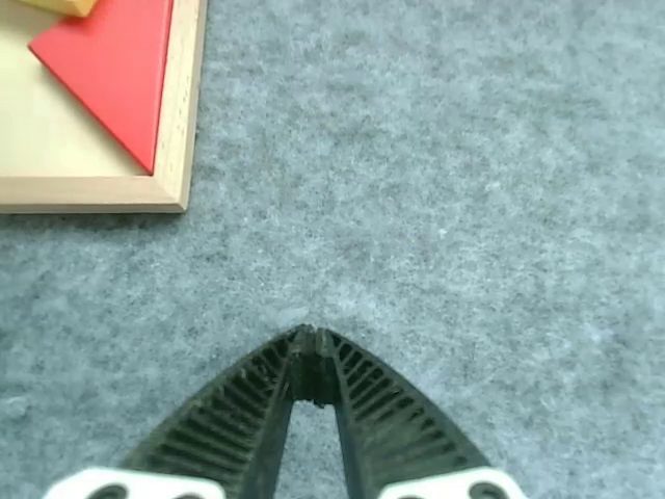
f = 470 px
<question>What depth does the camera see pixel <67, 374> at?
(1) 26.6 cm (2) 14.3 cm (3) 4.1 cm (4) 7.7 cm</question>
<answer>2</answer>
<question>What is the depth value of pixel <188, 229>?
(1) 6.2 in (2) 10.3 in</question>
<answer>1</answer>
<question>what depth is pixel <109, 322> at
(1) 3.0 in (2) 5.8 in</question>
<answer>2</answer>
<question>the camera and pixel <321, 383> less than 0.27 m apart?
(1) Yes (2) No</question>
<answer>1</answer>
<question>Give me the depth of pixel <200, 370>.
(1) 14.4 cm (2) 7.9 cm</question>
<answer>1</answer>
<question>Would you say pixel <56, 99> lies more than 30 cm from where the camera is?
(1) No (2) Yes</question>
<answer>1</answer>
